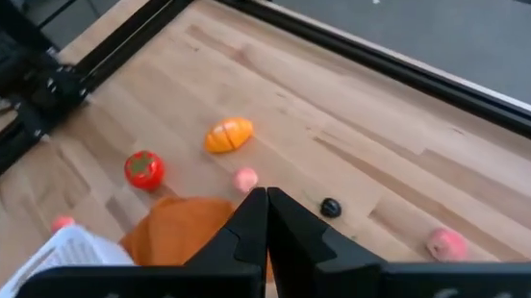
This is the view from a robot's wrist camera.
Question: If air were blown at the pink fruit at column 446, row 243 from the photo's middle outward, which way would the pink fruit at column 446, row 243 be pushed, right or left?
Answer: right

Question: Compared with the spot now at the image centre, does the pink fruit at column 446, row 243 slip out of the picture earlier or later when the camera turns right?
Answer: later

